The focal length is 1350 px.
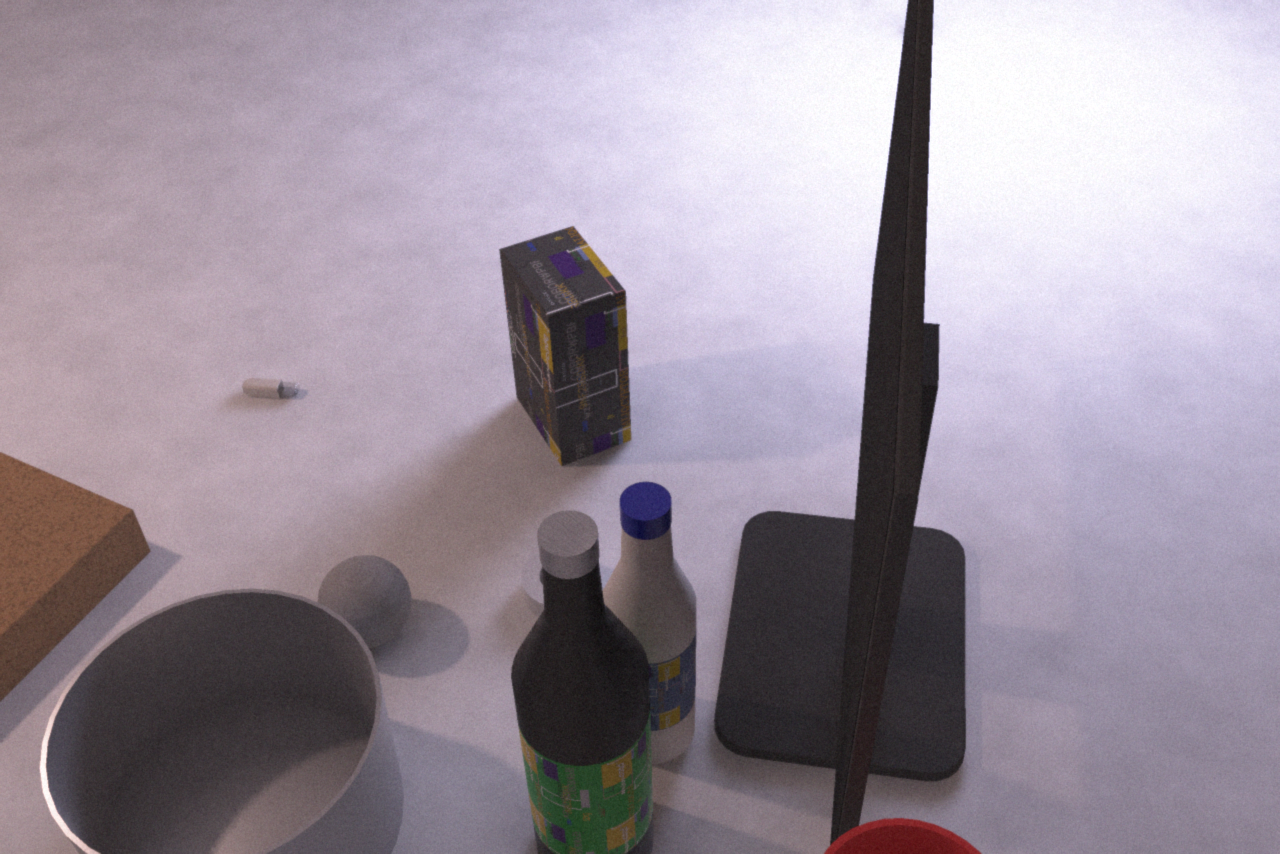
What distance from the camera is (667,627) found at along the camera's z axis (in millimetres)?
814

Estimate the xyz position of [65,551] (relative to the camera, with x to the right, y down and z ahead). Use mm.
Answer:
(-422, 91, 992)

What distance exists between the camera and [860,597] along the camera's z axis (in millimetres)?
670

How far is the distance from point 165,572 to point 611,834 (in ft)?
1.455

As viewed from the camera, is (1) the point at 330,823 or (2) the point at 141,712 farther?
(2) the point at 141,712

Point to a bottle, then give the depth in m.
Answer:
(583, 706), 0.711 m

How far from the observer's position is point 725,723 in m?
0.922

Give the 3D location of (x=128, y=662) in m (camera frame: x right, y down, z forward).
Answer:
(-0.330, 0.152, 0.870)

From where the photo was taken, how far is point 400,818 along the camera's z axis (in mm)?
881

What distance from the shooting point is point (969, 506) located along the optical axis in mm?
1072

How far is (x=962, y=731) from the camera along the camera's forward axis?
914mm

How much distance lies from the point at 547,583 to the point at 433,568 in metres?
0.380

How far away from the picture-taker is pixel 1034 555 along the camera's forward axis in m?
1.034

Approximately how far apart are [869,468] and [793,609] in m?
0.284

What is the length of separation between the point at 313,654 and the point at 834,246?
0.663m

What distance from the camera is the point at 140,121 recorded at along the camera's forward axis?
1.507m

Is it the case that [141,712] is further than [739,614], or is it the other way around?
[739,614]
